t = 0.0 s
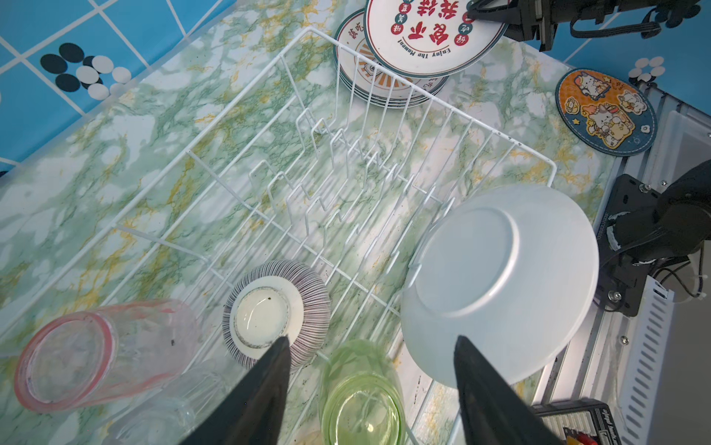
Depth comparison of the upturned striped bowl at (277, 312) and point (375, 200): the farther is point (375, 200).
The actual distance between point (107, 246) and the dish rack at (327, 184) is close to 29.0 cm.
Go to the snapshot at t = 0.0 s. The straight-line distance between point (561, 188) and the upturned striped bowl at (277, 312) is 43.0 cm.
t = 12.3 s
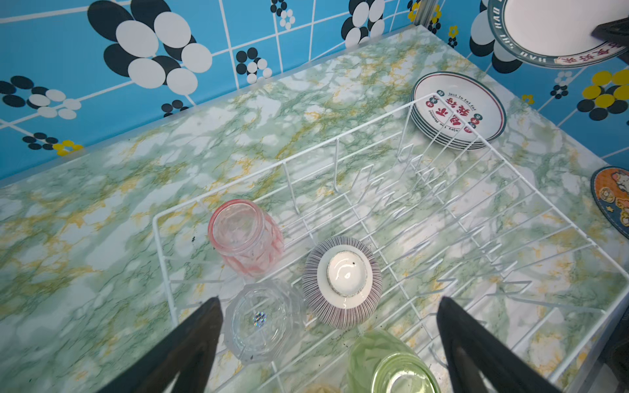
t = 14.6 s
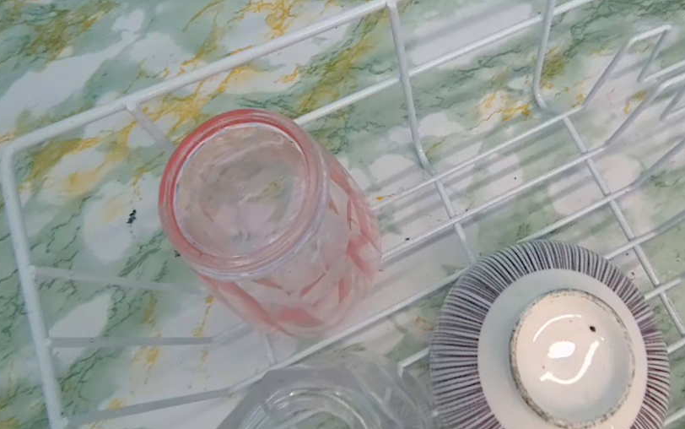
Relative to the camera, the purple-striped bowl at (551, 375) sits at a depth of 21.4 cm.
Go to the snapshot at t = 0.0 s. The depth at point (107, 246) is 31.9 cm.
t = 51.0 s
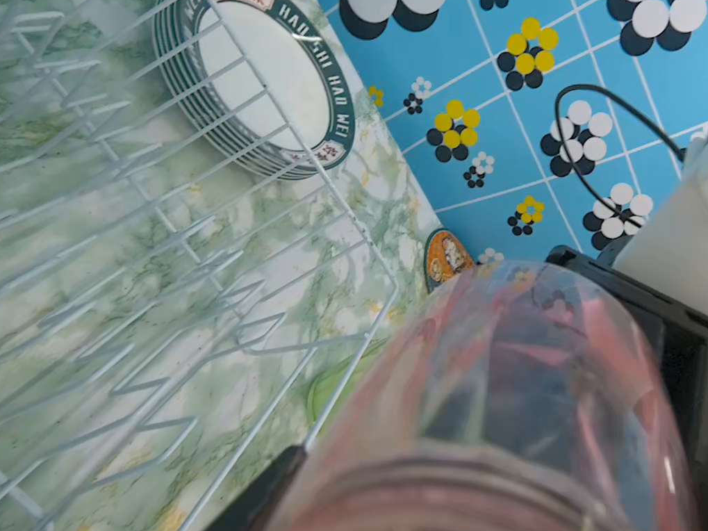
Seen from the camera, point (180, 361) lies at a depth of 39.5 cm.
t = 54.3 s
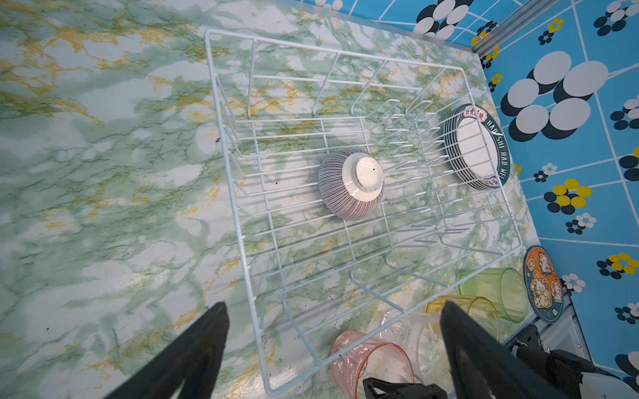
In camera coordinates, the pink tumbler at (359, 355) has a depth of 26.4 cm.
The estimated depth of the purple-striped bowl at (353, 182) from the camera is 31.5 cm.
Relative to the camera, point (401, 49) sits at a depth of 55.4 cm.
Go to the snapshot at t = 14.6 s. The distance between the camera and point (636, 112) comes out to 31.8 cm.
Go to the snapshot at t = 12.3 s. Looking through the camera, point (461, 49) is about 68.4 cm away.
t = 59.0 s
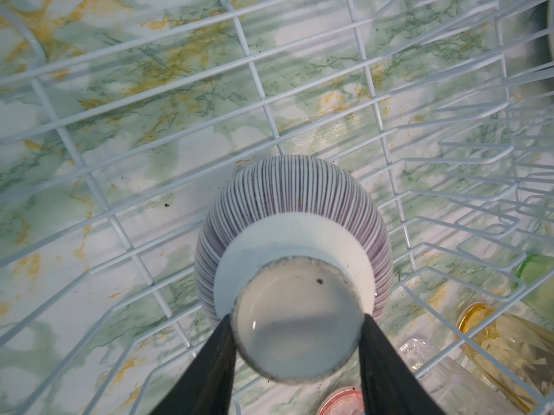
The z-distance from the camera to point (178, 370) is 20.2 cm.
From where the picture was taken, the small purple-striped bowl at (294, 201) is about 10.0 cm away.
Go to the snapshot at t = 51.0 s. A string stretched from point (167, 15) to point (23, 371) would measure 25.3 cm.
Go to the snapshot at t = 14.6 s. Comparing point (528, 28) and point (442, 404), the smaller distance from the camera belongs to point (442, 404).
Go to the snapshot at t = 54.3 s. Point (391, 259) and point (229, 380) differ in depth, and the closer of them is point (229, 380).
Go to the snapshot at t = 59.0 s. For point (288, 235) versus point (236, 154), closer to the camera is point (288, 235).
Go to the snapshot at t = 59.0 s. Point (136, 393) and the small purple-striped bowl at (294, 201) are 20.1 cm apart.
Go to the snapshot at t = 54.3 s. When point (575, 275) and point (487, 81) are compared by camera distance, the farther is point (487, 81).
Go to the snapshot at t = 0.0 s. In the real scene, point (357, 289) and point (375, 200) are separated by 11.8 cm, point to point.
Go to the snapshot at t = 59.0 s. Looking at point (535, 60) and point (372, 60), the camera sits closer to point (372, 60).
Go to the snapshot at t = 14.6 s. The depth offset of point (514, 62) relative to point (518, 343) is 12.7 cm.
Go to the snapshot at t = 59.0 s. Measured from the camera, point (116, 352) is 18.7 cm away.
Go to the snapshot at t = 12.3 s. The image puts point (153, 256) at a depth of 33.7 cm.
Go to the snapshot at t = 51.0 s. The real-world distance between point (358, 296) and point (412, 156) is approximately 30.4 cm.
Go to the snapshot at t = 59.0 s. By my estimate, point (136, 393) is 19.7 cm from the camera.
